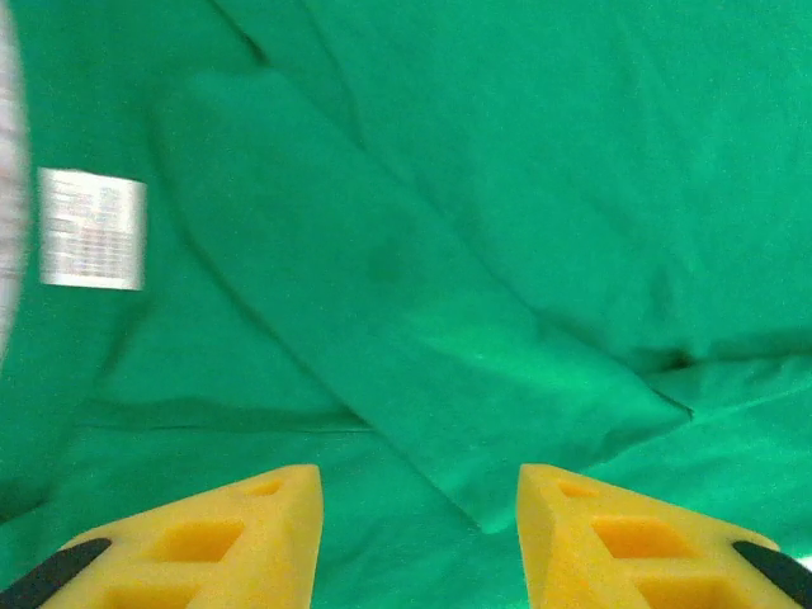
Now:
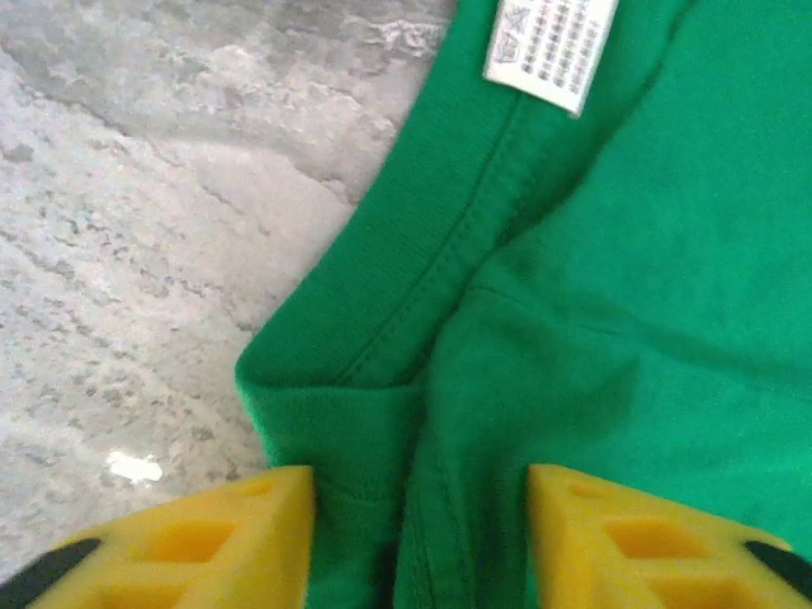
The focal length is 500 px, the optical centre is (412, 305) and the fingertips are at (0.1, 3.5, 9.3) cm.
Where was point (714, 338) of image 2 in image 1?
[296, 407]
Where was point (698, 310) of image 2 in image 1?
[274, 391]
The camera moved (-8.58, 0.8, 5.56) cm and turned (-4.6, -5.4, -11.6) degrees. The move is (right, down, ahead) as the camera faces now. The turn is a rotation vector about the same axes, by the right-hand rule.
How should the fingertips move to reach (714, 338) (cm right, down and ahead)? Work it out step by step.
Match in image 1: (296, 407)
Lens distortion: small
Without the rotation = (296, 407) rotated by (4.6, 5.4, 11.6) degrees = (332, 345)
Disparity in x = 332 - 714 = -382 px
Pixels from centre = 332 - 412 = -80 px
Depth = (focal length * move right - pixels from centre * move ahead) / disparity = (500 * (-8.58) - (-80) * 5.56) / (-382) = (-4290 - (-444.8)) / (-382) = -3845.2 / (-382) = 10.1 cm
Right of the camera = (x - centre x) * depth / focal length = (714 - 412) * 10.1 / 500 = 6.1 cm
Down from the camera = (y - centre y) * depth / focal length = (338 - 305) * 10.1 / 500 = 0.7 cm
Offset = (right, down, depth) - fingertips = (6.1, 0.7, 10.1) - (0.1, 3.5, 9.3) = (6.0, -2.8, 0.8) cm
Between the fingers? no
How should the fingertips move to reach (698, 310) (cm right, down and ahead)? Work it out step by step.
Match in image 1: (274, 391)
Lens distortion: small
Without the rotation = (274, 391) rotated by (4.6, 5.4, 11.6) degrees = (314, 325)
Disparity in x = 314 - 698 = -384 px
Pixels from centre = 314 - 412 = -98 px
Depth = (focal length * move right - pixels from centre * move ahead) / disparity = (500 * (-8.58) - (-98) * 5.56) / (-384) = (-4290 - (-544.88)) / (-384) = -3745.12 / (-384) = 9.8 cm
Right of the camera = (x - centre x) * depth / focal length = (698 - 412) * 9.8 / 500 = 5.6 cm
Down from the camera = (y - centre y) * depth / focal length = (310 - 305) * 9.8 / 500 = 0.1 cm
Offset = (right, down, depth) - fingertips = (5.6, 0.1, 9.8) - (0.1, 3.5, 9.3) = (5.5, -3.4, 0.5) cm
Between the fingers? no
